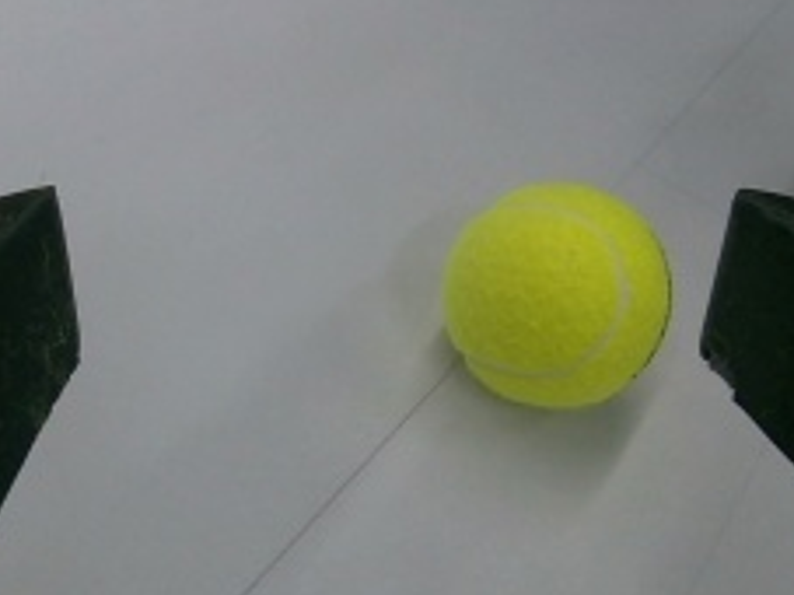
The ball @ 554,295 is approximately 2.4 in in width.
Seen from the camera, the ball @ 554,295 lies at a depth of 7.7 in.
